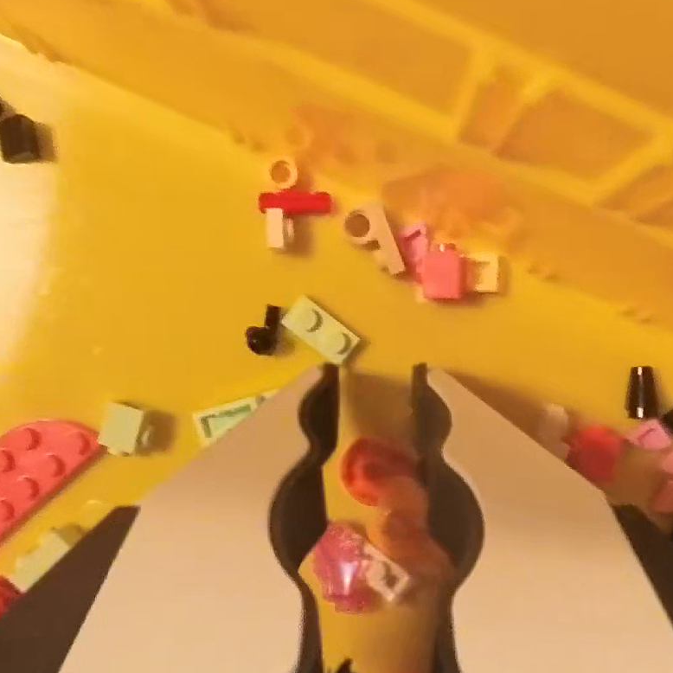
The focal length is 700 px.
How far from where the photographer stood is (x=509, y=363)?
0.156 m

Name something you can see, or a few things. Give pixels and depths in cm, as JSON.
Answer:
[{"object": "small black clip", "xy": [265, 330], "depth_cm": 15.7}, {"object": "pale green plate", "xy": [321, 330], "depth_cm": 15.6}, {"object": "coral half-round plate", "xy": [9, 490], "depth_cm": 16.0}]

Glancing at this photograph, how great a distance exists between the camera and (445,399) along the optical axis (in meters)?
0.119

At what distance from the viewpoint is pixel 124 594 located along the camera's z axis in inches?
3.13

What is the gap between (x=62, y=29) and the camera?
14.5 cm

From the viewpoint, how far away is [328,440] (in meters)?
0.123

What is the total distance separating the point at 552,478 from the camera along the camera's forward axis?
0.318 ft

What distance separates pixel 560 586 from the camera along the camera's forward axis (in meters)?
0.078
